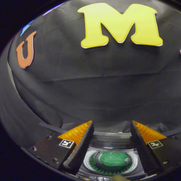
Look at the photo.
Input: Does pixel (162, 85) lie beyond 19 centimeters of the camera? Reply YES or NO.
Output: YES
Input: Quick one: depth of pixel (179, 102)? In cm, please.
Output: I'd say 36.2 centimeters.
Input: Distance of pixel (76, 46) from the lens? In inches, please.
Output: I'd say 12.2 inches.
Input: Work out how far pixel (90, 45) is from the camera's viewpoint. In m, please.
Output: Estimated at 0.295 meters.
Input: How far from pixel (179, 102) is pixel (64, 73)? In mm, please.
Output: Just about 920 millimeters.
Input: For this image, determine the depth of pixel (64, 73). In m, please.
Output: About 0.421 meters from the camera.
